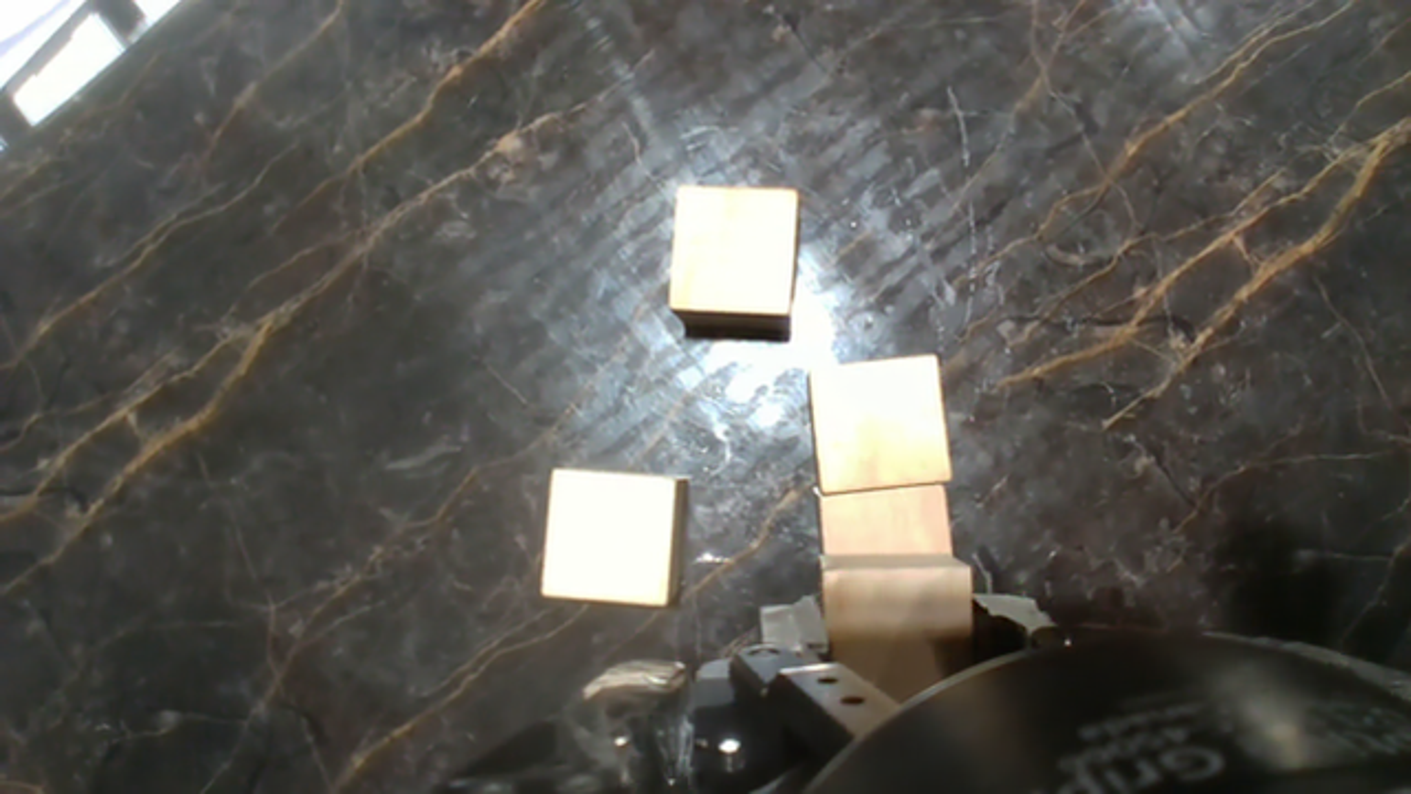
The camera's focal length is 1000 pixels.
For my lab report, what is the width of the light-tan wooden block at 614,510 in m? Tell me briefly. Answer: Around 0.030 metres across.
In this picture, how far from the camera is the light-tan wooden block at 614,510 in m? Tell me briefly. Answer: 0.234 metres from the camera.
